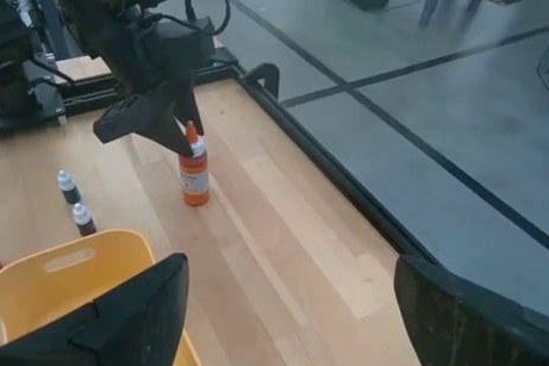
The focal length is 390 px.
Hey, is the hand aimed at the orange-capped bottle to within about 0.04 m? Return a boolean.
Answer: false
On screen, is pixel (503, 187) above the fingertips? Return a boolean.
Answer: true
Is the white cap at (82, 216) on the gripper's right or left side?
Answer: left
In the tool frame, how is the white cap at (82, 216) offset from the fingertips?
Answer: 0.218 m left / 0.106 m down / 0.334 m forward
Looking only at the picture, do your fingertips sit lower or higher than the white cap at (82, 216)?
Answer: lower
